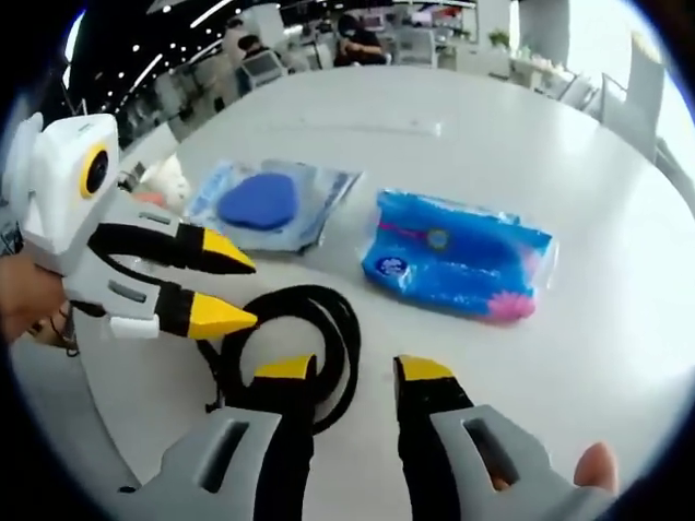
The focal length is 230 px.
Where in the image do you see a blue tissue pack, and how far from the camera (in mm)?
(457, 258), 152 mm

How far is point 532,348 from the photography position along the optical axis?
0.116 meters

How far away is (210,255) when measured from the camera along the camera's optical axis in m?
0.140

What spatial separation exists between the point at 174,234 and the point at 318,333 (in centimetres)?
12.3

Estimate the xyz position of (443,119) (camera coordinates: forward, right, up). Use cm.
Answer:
(30.3, 15.4, 22.8)

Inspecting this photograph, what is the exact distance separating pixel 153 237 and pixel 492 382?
24.2 cm

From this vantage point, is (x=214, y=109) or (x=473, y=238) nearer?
(x=473, y=238)

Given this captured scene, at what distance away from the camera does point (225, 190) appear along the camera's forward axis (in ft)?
0.851

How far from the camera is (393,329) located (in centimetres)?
14.8

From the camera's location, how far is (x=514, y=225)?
4.92 inches

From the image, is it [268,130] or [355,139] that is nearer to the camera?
[355,139]

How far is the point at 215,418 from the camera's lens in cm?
5.1

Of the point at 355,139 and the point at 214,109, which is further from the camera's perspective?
the point at 214,109

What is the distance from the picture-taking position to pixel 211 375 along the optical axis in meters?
0.145

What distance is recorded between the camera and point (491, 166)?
22.3 centimetres

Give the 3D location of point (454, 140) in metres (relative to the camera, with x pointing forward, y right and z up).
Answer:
(0.262, 0.145, 0.164)

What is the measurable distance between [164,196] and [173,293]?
244 mm

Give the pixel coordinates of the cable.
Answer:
[298,347]

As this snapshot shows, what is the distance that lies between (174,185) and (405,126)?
0.350 m
